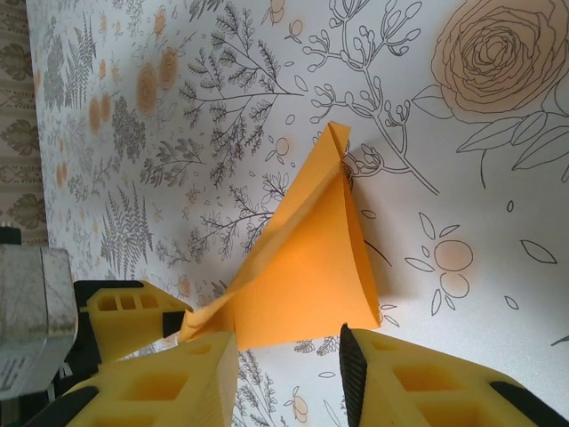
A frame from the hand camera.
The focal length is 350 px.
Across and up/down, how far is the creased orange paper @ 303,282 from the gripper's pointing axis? right 7mm, down 25mm
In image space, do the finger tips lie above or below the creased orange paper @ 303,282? below
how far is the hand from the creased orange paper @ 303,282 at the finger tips roughly 68mm
